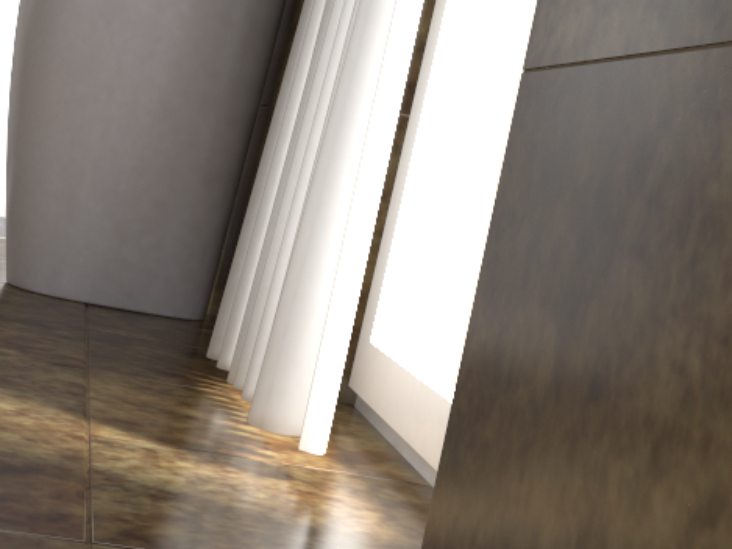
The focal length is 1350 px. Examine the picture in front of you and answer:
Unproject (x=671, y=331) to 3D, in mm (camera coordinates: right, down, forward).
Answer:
(139, 27, 627)

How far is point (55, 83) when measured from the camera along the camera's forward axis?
2116 mm

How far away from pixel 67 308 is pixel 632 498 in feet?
5.15

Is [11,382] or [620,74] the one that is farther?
[11,382]

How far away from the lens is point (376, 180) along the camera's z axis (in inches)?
49.0

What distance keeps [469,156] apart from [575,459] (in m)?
1.06

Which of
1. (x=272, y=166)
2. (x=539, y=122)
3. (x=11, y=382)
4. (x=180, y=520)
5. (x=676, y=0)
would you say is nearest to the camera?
(x=676, y=0)

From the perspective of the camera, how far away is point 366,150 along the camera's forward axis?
1242 millimetres

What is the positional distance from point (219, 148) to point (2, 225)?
66.4 inches

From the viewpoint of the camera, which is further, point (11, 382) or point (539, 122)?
point (11, 382)

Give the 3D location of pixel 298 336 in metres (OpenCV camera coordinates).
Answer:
(-0.06, 0.05, 1.28)

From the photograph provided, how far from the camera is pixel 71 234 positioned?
7.10 feet

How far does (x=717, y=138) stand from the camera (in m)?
0.61

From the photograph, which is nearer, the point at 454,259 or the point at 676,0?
the point at 676,0

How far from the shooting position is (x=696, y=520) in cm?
58

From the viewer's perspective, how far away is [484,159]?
1.76 m

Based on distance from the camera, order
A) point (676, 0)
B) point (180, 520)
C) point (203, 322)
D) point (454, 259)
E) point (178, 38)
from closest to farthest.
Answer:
point (676, 0)
point (180, 520)
point (454, 259)
point (178, 38)
point (203, 322)

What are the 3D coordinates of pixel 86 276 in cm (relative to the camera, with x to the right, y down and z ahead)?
(-42, 0, 219)

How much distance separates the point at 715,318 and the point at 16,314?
148 centimetres

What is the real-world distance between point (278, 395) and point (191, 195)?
0.95m

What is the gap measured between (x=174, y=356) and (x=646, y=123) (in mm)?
1230

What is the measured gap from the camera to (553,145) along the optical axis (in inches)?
32.8

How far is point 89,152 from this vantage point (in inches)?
83.6
